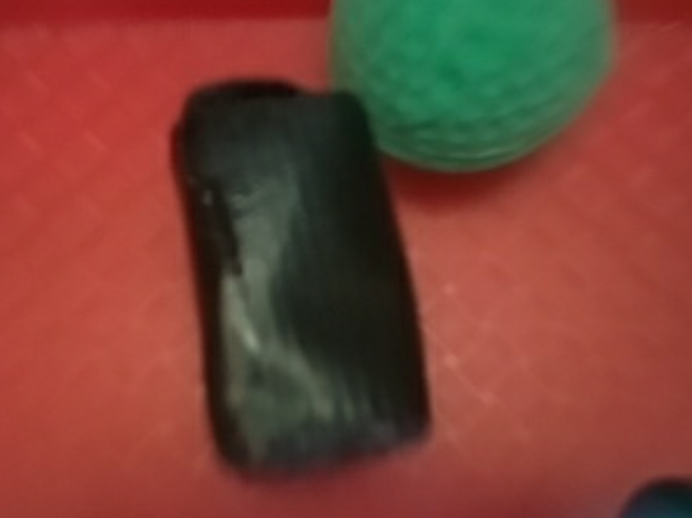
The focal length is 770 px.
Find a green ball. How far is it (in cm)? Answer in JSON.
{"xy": [477, 24], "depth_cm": 9.4}
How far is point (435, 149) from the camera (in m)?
0.103
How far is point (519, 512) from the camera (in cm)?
11.9
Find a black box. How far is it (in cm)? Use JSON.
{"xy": [298, 282], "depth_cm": 8.0}
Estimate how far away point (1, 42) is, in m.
0.130
